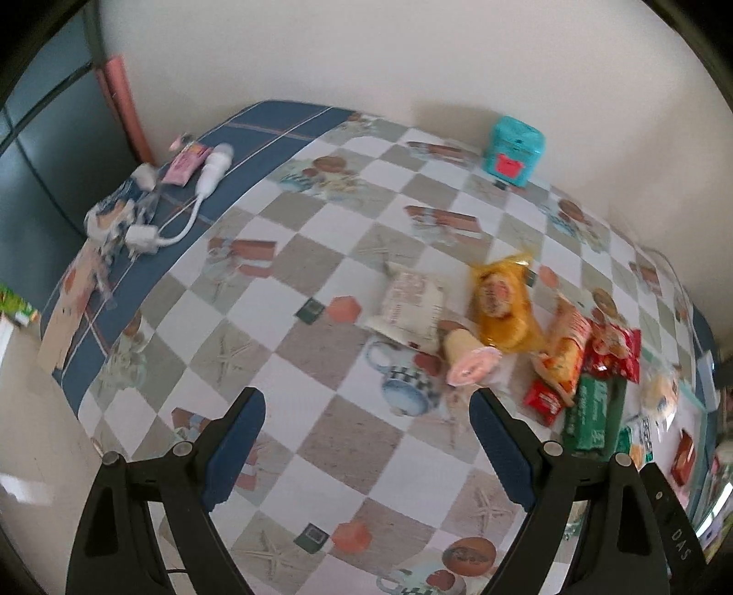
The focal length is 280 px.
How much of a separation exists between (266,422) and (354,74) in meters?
0.572

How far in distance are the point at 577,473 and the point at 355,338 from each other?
206 millimetres

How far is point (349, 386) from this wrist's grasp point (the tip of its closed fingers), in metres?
0.100

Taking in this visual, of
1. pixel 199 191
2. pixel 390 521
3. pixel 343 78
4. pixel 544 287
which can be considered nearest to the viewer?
pixel 390 521

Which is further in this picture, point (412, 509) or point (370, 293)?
point (370, 293)

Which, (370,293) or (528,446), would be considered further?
(370,293)

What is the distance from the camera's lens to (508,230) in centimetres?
31.3

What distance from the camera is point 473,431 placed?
0.690ft

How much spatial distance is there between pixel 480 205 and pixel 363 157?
7.21 inches

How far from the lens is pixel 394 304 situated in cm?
24.1

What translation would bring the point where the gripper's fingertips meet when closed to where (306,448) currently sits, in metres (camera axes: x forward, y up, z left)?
(0.072, -0.071, 0.046)

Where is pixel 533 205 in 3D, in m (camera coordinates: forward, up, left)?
(0.342, 0.162, -0.249)

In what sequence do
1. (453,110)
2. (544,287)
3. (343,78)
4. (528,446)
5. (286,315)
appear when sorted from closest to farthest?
(528,446) → (286,315) → (544,287) → (453,110) → (343,78)

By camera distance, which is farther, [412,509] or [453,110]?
[453,110]

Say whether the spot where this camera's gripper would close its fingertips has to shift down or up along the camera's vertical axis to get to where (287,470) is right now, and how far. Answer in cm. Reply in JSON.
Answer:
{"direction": "down", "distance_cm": 8.9}

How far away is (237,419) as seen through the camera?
0.085 meters

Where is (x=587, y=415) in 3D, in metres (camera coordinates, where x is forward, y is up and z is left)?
(0.188, -0.093, -0.205)

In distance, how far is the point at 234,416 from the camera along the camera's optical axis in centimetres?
8.6

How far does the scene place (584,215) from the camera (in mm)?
342

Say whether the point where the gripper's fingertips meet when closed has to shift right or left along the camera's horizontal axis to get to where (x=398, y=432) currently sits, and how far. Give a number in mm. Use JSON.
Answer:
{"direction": "right", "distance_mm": 27}

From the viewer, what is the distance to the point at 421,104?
38.7 centimetres

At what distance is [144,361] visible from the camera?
8.84 inches

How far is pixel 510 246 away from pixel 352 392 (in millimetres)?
247

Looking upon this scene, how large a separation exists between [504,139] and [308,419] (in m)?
0.414

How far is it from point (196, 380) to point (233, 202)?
234mm

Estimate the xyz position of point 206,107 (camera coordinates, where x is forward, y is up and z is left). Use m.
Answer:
(0.585, 0.641, 0.490)

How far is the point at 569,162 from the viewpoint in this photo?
321 millimetres
